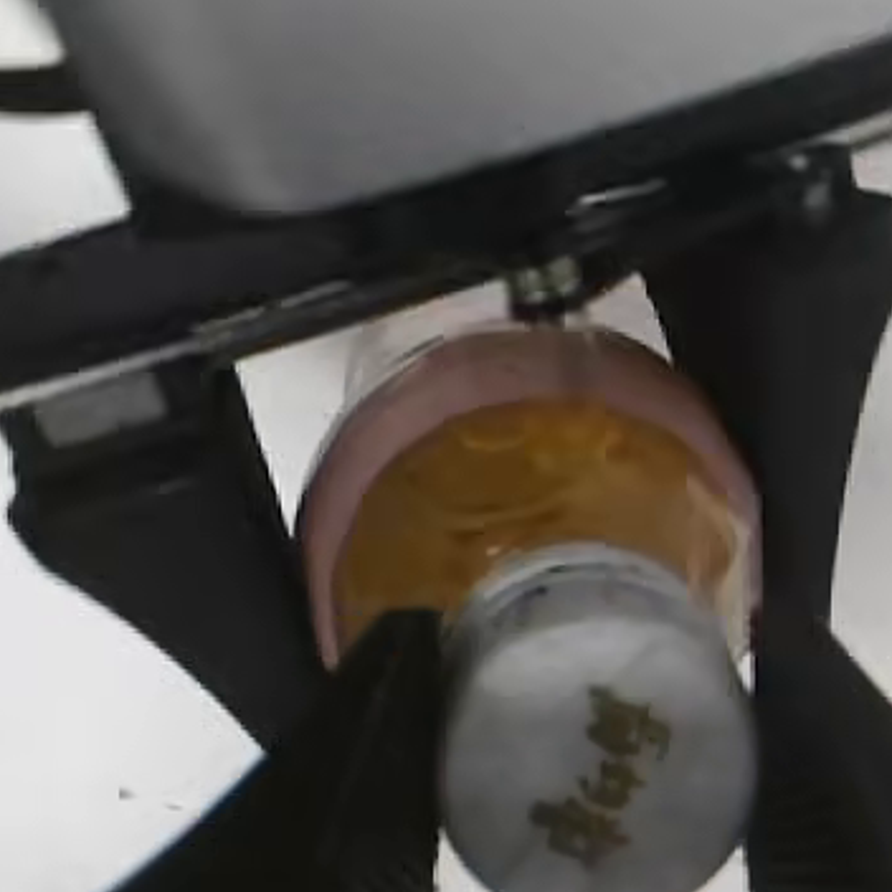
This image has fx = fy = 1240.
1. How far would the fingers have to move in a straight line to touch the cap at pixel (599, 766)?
About 1.9 centimetres straight-line.
